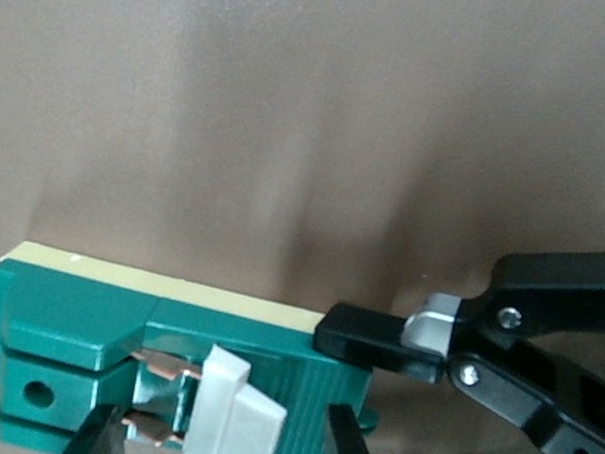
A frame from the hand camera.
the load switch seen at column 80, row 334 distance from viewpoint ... 14.6 centimeters
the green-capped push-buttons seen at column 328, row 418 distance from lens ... not found
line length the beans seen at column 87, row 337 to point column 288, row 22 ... not visible
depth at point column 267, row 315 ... 17.7 centimeters
